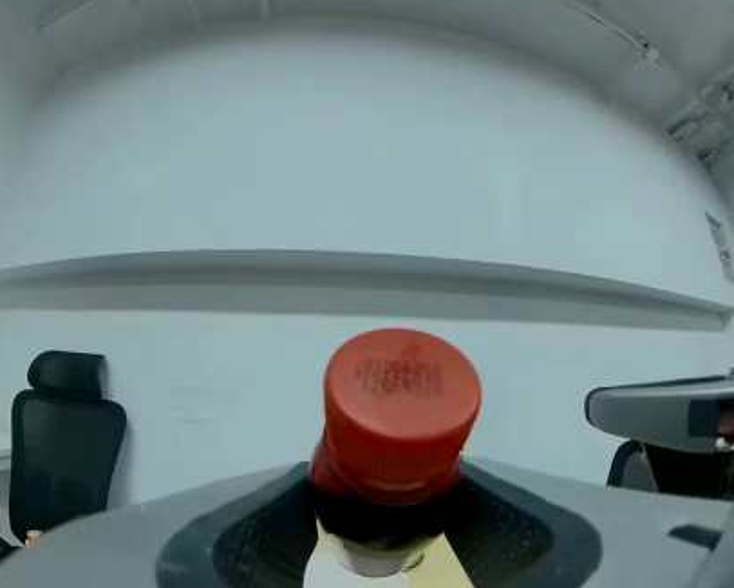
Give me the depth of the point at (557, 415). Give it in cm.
Roughly 85.6 cm
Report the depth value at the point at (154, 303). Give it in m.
Roughly 0.862 m
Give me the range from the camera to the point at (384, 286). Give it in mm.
Roughly 946 mm
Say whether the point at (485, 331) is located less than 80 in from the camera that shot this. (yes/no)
Yes
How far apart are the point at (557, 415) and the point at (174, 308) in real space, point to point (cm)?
Roughly 148.4 cm
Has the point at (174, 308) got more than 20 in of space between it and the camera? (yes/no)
Yes
